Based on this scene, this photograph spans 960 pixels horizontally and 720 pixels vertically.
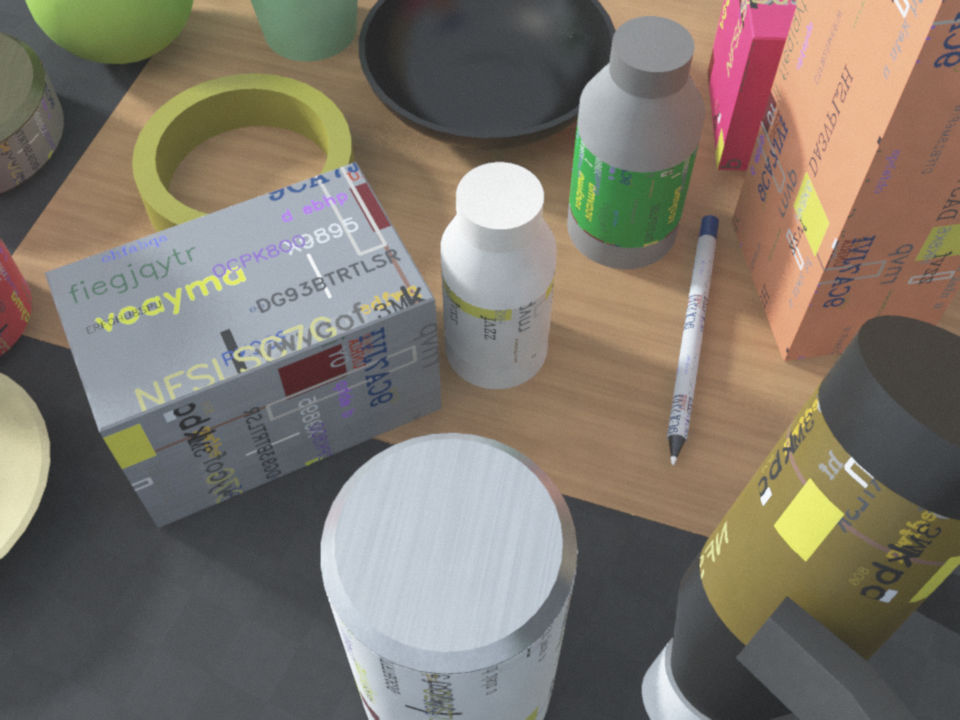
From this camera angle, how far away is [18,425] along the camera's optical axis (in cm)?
41.9

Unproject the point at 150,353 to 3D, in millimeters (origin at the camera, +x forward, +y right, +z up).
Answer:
(362, -109, 2)

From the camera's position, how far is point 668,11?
56.6 cm

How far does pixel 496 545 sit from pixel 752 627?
0.070 meters

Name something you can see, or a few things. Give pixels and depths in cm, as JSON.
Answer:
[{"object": "bowl", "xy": [484, 66], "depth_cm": 53.8}, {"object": "box", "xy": [251, 341], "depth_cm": 36.4}]

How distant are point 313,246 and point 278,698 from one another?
0.157 m

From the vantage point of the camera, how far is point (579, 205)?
1.510 ft

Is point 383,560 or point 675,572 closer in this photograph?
point 383,560

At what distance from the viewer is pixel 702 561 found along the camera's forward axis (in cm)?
25.2

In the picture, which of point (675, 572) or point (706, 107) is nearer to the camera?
point (675, 572)

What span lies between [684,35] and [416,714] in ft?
0.846

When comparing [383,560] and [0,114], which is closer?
[383,560]

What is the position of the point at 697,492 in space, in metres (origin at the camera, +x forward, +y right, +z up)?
(0.419, 0.083, -0.051)

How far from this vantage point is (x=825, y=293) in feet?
1.349

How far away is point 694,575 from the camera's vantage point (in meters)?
0.254

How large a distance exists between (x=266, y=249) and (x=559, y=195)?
163 mm

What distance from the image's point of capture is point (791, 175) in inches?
16.33

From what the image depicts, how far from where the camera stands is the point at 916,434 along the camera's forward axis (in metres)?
0.200
